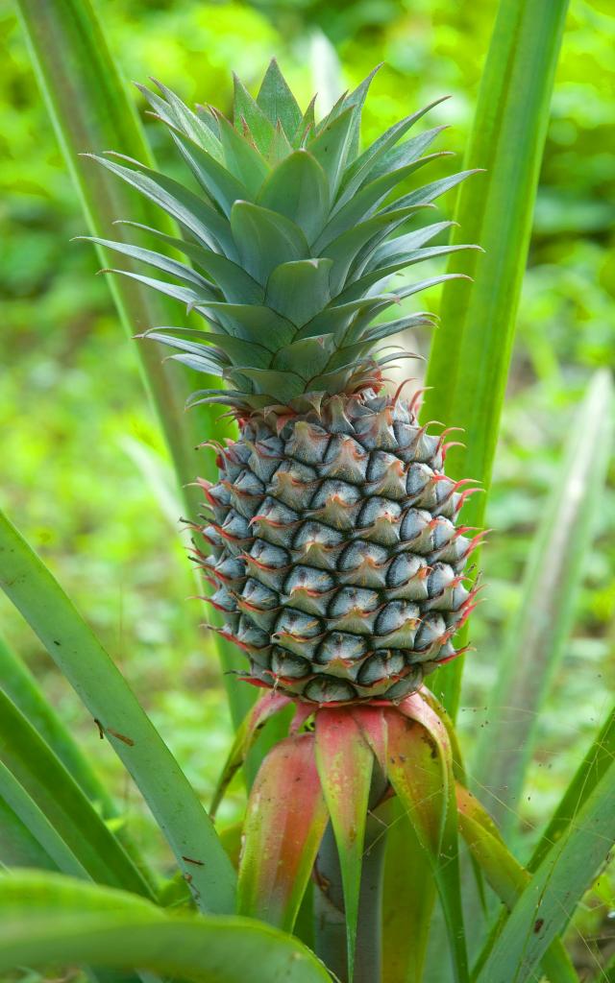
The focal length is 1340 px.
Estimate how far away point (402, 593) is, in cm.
57.6
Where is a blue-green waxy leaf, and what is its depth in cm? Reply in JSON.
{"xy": [213, 268], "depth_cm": 57.5}
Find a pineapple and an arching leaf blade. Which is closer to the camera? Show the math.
Pineapple: pixel (311, 391), depth ~ 59.0 cm
Arching leaf blade: pixel (547, 603), depth ~ 81.5 cm
Depths: 59.0 < 81.5
Closer to the camera: pineapple
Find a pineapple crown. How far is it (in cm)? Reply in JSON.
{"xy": [285, 240], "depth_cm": 56.5}
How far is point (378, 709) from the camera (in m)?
0.602
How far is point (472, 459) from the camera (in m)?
0.701
